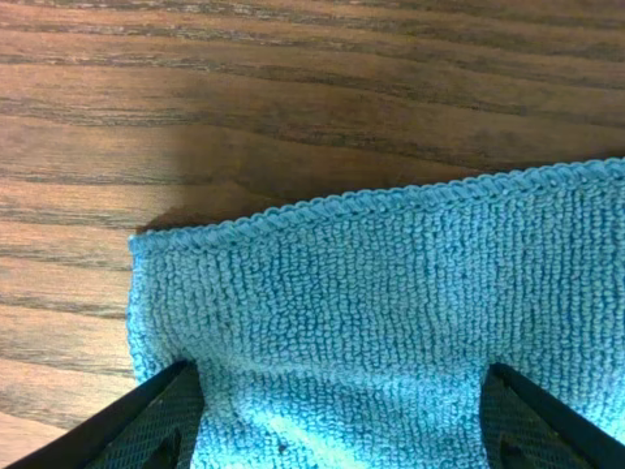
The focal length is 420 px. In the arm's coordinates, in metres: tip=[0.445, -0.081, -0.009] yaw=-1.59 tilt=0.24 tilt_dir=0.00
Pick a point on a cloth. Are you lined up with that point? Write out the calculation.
Cloth: at (343, 304)
Spot straight below the gripper: (332, 385)
Error right in the picture ≈ 0.002 m
Error up in the picture ≈ 0.021 m
Picture right, in the arm's axes = (cos(yaw), sin(yaw)) = (cos(-1.59), sin(-1.59)) = (-0.019, -1.000)
Picture up, in the arm's axes = (-sin(yaw), cos(yaw)) = (1.000, -0.019)
Move = error right * picture right + error up * picture up = 0.002 * (-0.019, -1.000) + 0.021 * (1.000, -0.019) = (0.021, -0.002) m
Goal = tip + move = (0.445, -0.081) + (0.021, -0.002) = (0.466, -0.083) m
Distance to move = sqrt(0.021^2 + (-0.002)^2) = 0.021 m
Lined up (within 0.02 m)? 0.021 >= 0.02, so no
